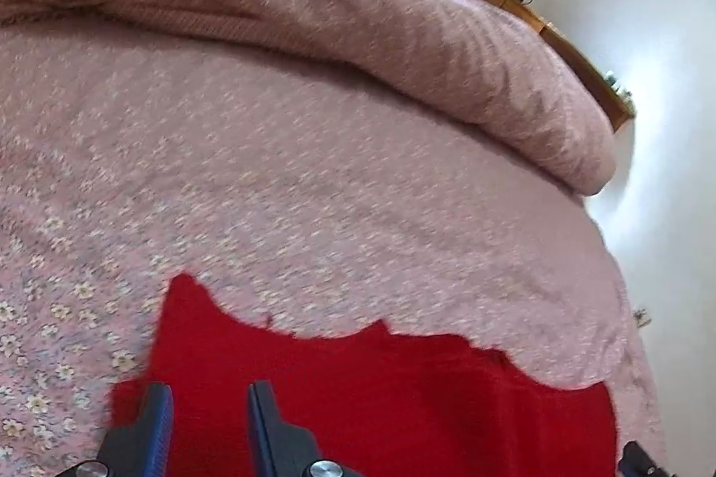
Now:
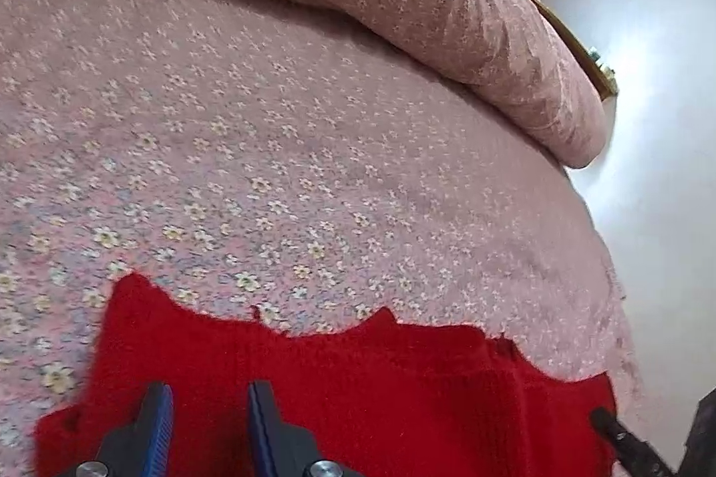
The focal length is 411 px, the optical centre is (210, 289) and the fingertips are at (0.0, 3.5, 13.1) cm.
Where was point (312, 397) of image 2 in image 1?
[314, 398]
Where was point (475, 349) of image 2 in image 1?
[461, 356]
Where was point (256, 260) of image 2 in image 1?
[276, 282]
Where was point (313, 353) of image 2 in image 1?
[316, 357]
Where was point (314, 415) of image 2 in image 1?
[316, 416]
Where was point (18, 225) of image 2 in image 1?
[92, 250]
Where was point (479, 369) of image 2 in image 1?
[467, 374]
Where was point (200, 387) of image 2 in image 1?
[216, 387]
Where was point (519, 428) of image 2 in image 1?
[504, 428]
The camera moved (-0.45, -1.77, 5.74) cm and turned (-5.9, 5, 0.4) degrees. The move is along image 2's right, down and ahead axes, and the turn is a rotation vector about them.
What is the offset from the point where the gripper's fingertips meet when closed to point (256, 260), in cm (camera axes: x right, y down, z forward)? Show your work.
Same point in image 1: (276, 282)
Lens distortion: small
Corrected for the turn = (276, 282) rotated by (5.9, -5, -0.4) degrees = (240, 239)
Shift in y = 239 - 260 = -21 px
Pixels from centre = 239 - 289 = -50 px
Depth = (focal length * move down - pixels from centre * move ahead) / shift = (411 * (-1.77) - (-50) * 5.74) / (-21) = (-727.47 - (-287)) / (-21) = -440.47 / (-21) = 21.0 cm
Right of the camera = (x - centre x) * depth / focal length = (256 - 210) * 21.0 / 411 = 2.4 cm
Down from the camera = (y - centre y) * depth / focal length = (260 - 289) * 21.0 / 411 = -1.5 cm
Offset = (right, down, depth) - fingertips = (2.4, -1.5, 21.0) - (0.0, 3.5, 13.1) = (2.4, -5.0, 7.9) cm
Between the fingers? no
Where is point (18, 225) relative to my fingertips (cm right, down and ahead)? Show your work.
Same point in image 1: (92, 250)
Lens distortion: too large to triangulate
Depth ~ 16.7 cm
Right of the camera ~ -8.5 cm
Down from the camera ~ -2.8 cm
Offset = (right, down, depth) - fingertips = (-8.5, -2.8, 16.7) - (0.0, 3.5, 13.1) = (-8.5, -6.3, 3.6) cm
Between the fingers? no
